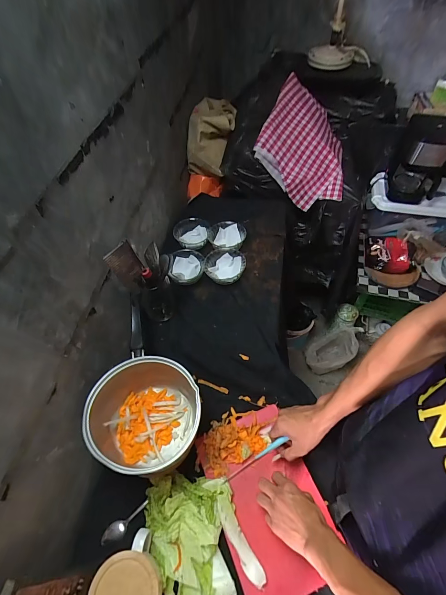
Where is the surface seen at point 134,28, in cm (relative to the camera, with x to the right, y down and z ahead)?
(-16.3, -49.4, 53.6)

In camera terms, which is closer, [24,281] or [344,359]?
[24,281]

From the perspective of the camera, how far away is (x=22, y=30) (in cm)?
32.5

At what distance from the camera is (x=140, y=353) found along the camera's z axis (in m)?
0.554

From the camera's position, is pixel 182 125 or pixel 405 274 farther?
pixel 405 274

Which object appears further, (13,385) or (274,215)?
(274,215)

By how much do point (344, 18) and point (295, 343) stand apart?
147.0 cm

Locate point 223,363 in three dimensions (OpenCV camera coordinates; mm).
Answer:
(1, 151, 669)

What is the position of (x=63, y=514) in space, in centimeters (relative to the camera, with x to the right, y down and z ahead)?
(-27.6, 37.5, 50.3)

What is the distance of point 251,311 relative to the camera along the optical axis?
72.6 cm

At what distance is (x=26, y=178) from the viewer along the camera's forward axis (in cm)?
36.3

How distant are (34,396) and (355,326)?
1.285m

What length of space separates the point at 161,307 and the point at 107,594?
497mm

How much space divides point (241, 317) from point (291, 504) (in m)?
0.386

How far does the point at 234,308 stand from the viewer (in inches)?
28.91

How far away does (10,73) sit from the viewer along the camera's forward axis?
32.8cm

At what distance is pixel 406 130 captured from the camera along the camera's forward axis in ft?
3.602

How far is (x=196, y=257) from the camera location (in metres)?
0.799

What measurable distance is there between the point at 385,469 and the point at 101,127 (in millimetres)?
654

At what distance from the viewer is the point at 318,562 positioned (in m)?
0.378

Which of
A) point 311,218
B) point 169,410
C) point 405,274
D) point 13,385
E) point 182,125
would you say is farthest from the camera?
point 405,274

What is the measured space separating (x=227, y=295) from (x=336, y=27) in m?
1.392

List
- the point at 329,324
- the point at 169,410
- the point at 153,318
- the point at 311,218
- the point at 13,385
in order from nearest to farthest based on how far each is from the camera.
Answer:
the point at 13,385 → the point at 169,410 → the point at 153,318 → the point at 311,218 → the point at 329,324
